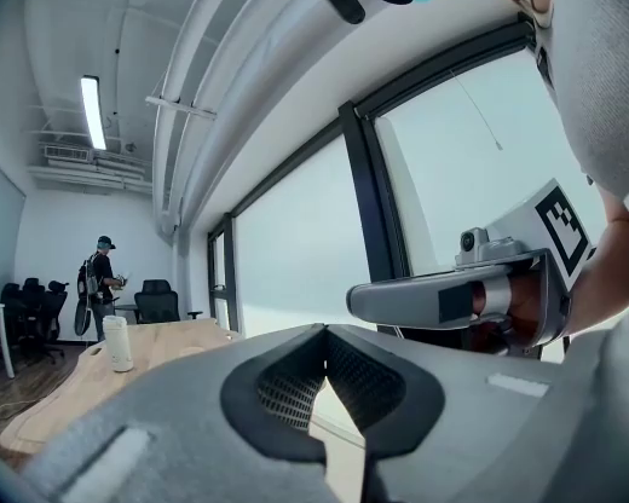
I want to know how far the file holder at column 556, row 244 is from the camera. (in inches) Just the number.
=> Not in view.
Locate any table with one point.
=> column 174, row 345
